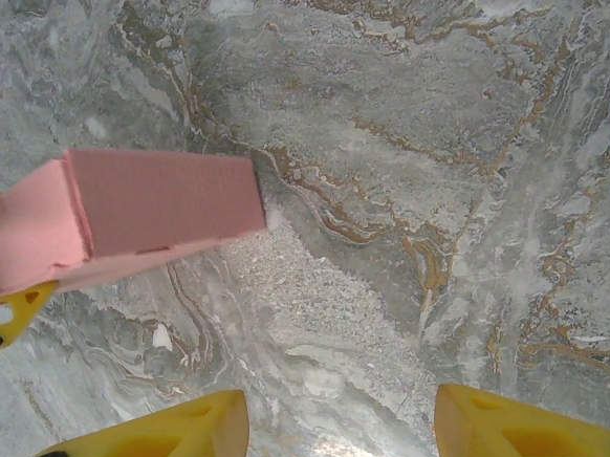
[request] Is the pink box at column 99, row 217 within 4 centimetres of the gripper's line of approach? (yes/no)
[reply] no
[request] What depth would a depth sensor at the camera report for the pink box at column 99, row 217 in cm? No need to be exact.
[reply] about 15 centimetres
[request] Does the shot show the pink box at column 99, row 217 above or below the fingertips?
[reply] above
